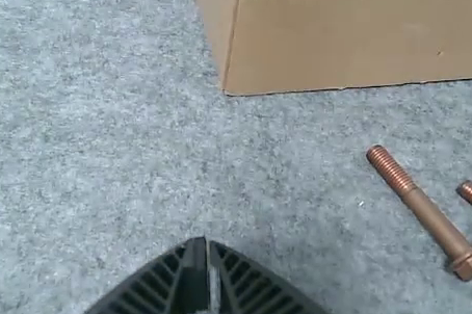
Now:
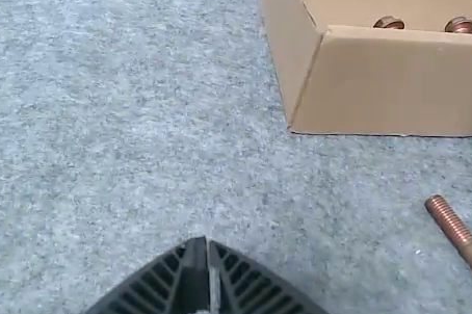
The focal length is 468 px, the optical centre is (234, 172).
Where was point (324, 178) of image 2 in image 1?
[264, 140]
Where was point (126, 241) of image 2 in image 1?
[61, 226]
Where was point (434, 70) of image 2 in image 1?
[361, 18]
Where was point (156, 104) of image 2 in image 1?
[84, 81]
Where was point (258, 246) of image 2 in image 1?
[200, 216]
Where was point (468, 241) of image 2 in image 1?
[409, 188]
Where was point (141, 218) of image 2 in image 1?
[76, 201]
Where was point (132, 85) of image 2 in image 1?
[57, 64]
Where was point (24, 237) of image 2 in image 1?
out of view
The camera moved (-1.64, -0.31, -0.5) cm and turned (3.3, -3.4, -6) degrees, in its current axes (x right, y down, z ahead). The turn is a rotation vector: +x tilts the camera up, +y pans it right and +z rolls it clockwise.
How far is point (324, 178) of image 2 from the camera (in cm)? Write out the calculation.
Same point in image 1: (264, 140)
Lens distortion: small
Corrected for the turn = (264, 140) rotated by (-3.3, 3.4, 6) degrees = (294, 172)
Shift in x = 294 - 324 = -30 px
Pixels from centre = 294 - 234 = 60 px
Depth = (focal length × move right - pixels from centre × move ahead) / shift = (468 × (-1.64) - 60 × (-0.5)) / (-30) = (-767.52 - (-30)) / (-30) = -737.52 / (-30) = 24.6 cm
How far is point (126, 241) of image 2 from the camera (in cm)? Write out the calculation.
Same point in image 1: (61, 226)
Lens distortion: small
Corrected for the turn = (61, 226) rotated by (-3.3, 3.4, 6) degrees = (85, 235)
Shift in x = 85 - 126 = -41 px
Pixels from centre = 85 - 234 = -149 px
Depth = (focal length × move right - pixels from centre × move ahead) / shift = (468 × (-1.64) - (-149) × (-0.5)) / (-41) = (-767.52 - 74.5) / (-41) = -842.02 / (-41) = 20.5 cm
